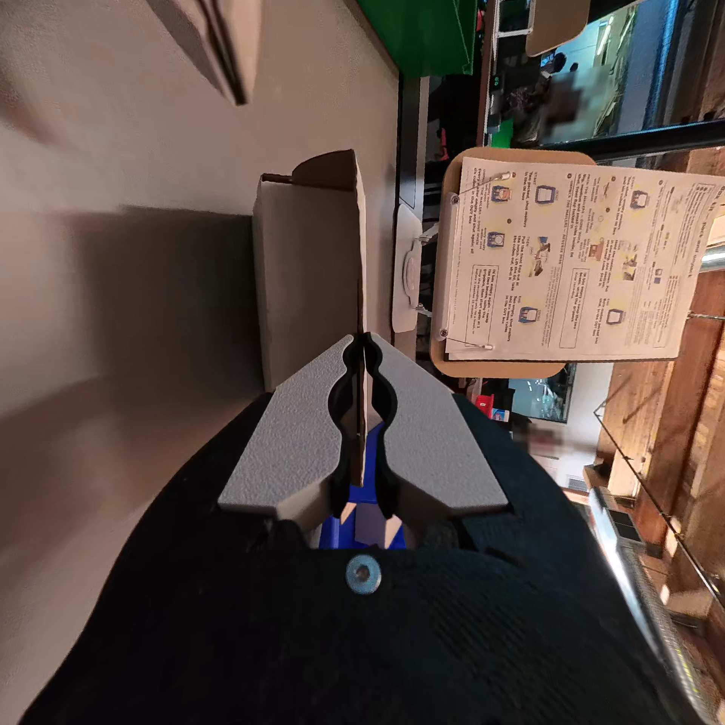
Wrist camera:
Depth reading at the surface at <488, 487>?
a. 6.8cm
b. 4.4cm
a
I'd like to know which is nearer the camera: the surface at <573, 220> or the surface at <510, 529>.
a. the surface at <510, 529>
b. the surface at <573, 220>
a
Is the surface at <91, 287> more in the foreground than the surface at <443, 324>?
a. Yes
b. No
a
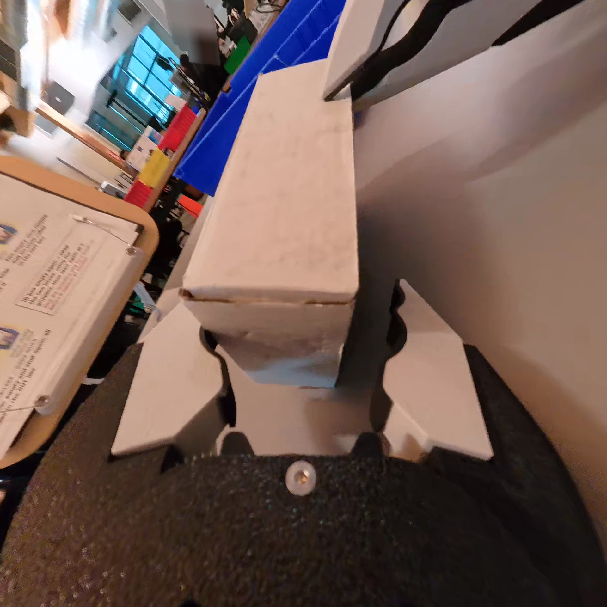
Depth reading at the surface at <280, 55>?
a. 10.5cm
b. 39.8cm
c. 20.4cm
b
I'd like to know which is nearer the camera: the surface at <49, 2> or the surface at <585, 464>.
a. the surface at <49, 2>
b. the surface at <585, 464>
b
Is the surface at <154, 320> more in the foreground than the surface at <26, 97>?
a. Yes
b. No
a
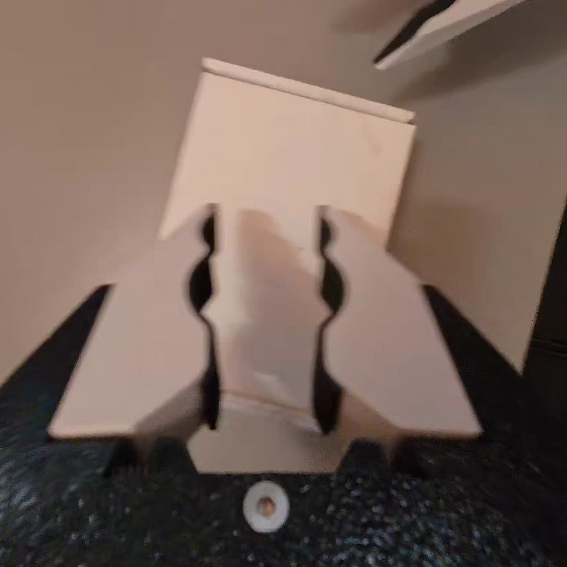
Depth reading at the surface at <118, 230>?
a. 50.2cm
b. 10.4cm
c. 4.7cm
d. 22.9cm
d
I'd like to know which is nearer the camera: the surface at <220, 302> or the surface at <417, 104>.
a. the surface at <220, 302>
b. the surface at <417, 104>
a
